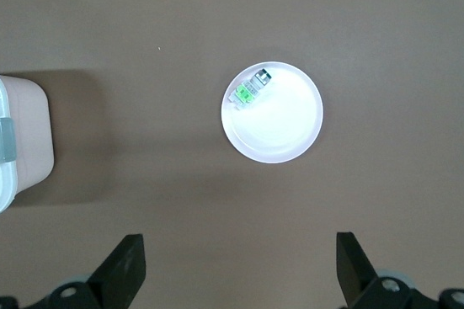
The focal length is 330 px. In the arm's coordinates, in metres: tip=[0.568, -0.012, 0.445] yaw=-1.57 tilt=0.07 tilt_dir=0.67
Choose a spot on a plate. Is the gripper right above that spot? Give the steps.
Plate: at (272, 131)
Going straight down, the gripper lands at: (264, 137)
Gap right in the image ≈ 0.016 m
Gap up in the image ≈ 0.010 m
Image right, in the arm's axes = (cos(yaw), sin(yaw)) = (cos(-1.57), sin(-1.57)) = (0.001, -1.000)
Image up, in the arm's axes = (-sin(yaw), cos(yaw)) = (1.000, 0.001)
Move = gap right × image right + gap up × image up = 0.016 × (0.001, -1.000) + 0.010 × (1.000, 0.001) = (0.010, -0.016) m
New position = tip + move = (0.568, -0.012) + (0.010, -0.016) = (0.578, -0.028) m
Distance to move = √(0.010² + (-0.016)²) = 0.019 m
Lined up (within 0.02 m)? 0.019 < 0.02, so yes
